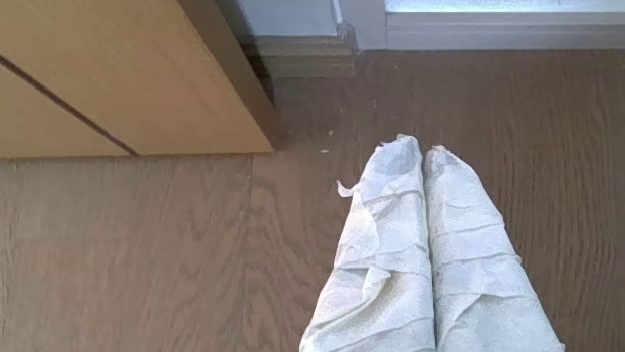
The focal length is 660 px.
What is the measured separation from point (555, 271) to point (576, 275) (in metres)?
0.02

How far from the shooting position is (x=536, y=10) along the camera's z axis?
2.256 feet

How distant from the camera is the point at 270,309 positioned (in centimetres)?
70.9

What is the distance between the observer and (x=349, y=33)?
712 millimetres

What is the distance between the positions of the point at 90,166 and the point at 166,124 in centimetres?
17.9

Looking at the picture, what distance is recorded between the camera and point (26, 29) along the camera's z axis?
17.52 inches

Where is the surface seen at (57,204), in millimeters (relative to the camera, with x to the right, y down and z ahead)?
(-287, 33, 763)

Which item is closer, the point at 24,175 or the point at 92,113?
the point at 92,113

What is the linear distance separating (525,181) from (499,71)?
0.434 feet

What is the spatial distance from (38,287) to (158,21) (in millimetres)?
435

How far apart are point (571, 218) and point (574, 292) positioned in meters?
0.08

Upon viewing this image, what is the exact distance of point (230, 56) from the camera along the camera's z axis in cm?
53.1

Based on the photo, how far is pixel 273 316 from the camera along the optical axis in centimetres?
70.6

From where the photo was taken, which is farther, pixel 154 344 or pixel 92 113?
pixel 154 344

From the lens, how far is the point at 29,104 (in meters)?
0.59

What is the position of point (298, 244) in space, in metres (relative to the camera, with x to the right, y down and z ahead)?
(-0.013, 0.076, 0.724)

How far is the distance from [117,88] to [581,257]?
0.50m

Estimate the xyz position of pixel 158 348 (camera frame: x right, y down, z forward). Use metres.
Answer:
(-0.164, 0.185, 0.711)

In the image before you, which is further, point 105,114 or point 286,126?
point 286,126

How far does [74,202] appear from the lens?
0.76 m

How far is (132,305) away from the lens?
28.56 inches
